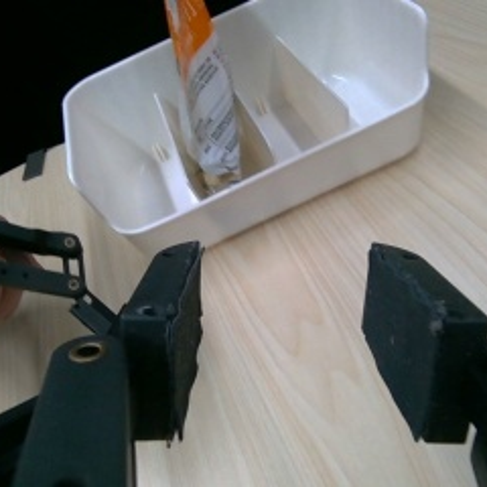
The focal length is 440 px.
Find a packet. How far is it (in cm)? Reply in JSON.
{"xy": [207, 96], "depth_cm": 28.2}
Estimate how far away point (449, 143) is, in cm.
31.3
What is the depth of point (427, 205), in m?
0.285
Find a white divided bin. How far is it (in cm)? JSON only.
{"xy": [325, 55], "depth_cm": 37.9}
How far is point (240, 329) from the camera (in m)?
0.271
